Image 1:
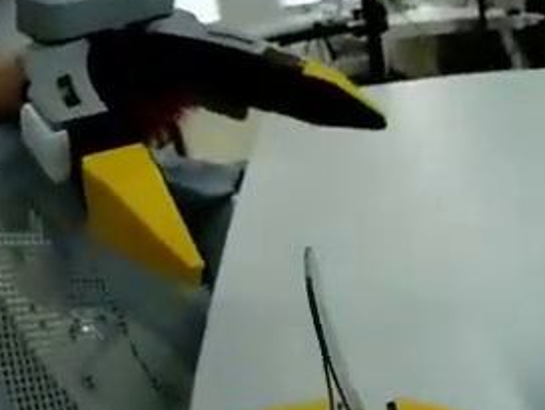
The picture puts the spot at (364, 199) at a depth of 32.7cm.
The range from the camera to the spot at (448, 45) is 235.6cm.
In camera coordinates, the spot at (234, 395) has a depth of 18.6cm.
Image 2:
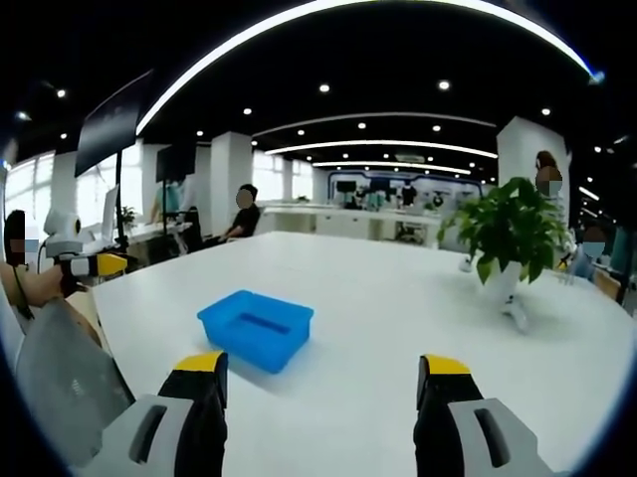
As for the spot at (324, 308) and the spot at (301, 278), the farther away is the spot at (301, 278).
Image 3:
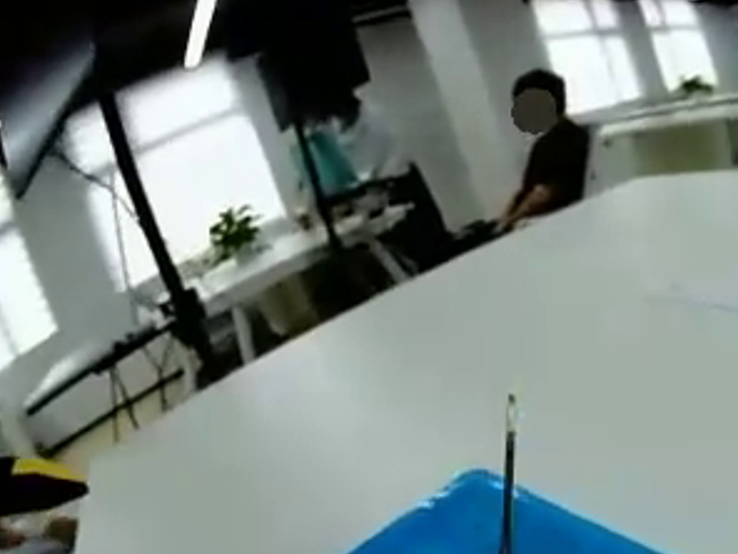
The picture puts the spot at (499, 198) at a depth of 406.7cm.
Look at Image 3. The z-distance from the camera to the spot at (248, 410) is 56.9cm.
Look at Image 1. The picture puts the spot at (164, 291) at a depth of 24.1cm.
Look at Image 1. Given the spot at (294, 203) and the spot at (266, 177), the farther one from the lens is the spot at (266, 177).
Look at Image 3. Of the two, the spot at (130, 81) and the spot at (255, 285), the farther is the spot at (130, 81).
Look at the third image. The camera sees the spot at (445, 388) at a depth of 42.8cm.
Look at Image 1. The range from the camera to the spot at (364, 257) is 25.9cm.
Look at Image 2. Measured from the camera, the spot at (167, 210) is 153.9cm away.
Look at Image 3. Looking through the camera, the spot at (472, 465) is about 30.5cm away.
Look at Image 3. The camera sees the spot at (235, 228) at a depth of 311.5cm.
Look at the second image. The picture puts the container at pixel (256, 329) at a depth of 35.0cm.
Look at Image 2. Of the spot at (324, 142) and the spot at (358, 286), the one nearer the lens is the spot at (358, 286).
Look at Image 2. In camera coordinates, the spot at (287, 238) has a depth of 114.6cm.
